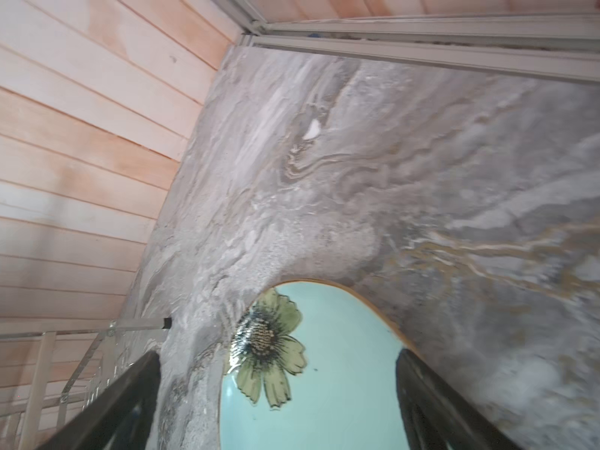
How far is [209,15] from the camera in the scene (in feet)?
1.392

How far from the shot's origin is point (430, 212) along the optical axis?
17.0 centimetres

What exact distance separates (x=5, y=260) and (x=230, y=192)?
0.479 meters

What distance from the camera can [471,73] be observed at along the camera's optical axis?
17.3 cm

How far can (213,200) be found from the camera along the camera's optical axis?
0.367 m

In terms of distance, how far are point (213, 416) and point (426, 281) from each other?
0.853ft

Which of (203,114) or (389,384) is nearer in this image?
(389,384)

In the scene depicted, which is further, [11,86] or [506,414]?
[11,86]

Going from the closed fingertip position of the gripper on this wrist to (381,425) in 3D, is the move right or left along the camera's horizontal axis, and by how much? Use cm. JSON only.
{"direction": "right", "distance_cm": 5.8}

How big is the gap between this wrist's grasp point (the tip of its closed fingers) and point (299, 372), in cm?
12.8

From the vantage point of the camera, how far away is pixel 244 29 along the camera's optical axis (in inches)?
17.74

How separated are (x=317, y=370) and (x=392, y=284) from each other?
85mm

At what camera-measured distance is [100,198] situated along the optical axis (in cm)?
46.5

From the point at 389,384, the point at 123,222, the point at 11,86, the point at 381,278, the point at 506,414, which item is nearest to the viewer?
the point at 506,414

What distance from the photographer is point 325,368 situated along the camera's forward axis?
0.628 ft

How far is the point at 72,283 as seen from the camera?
0.513 metres

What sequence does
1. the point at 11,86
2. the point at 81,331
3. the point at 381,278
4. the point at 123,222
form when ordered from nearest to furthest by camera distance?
the point at 381,278, the point at 81,331, the point at 11,86, the point at 123,222

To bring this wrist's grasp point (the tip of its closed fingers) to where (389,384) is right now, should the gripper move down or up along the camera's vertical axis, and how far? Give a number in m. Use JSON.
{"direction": "down", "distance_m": 0.039}

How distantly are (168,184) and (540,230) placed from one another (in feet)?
1.855

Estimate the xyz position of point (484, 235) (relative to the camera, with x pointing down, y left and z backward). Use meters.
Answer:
(0.005, -0.101, -0.150)

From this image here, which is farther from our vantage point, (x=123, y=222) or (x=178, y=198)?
(x=123, y=222)

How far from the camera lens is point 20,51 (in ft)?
1.049

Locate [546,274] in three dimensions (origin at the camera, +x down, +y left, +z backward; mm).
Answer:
(22, -117, -133)

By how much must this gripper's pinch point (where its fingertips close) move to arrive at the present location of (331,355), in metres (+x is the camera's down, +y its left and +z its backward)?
(0.041, -0.032, -0.094)

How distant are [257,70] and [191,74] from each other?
17.8 centimetres

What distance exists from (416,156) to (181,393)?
376 mm

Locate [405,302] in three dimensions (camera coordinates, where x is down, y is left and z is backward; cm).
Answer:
(4.6, -6.6, -16.9)
